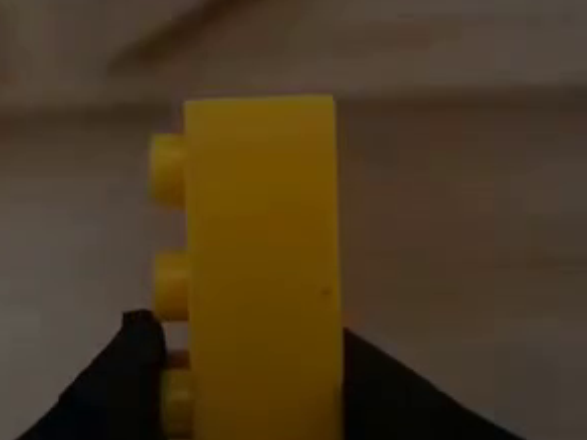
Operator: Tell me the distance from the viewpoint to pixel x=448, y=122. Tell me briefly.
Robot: 13.6 cm from the camera.
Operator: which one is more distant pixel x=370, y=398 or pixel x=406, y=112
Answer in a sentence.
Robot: Pixel x=406, y=112 is further away.
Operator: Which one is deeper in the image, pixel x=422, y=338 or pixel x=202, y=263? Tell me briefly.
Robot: pixel x=422, y=338
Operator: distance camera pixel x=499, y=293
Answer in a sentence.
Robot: The camera is 13.9 cm from pixel x=499, y=293.
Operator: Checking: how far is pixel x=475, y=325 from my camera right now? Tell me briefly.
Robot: 13.9 cm.
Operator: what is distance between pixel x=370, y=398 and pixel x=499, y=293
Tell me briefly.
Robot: approx 7.2 cm
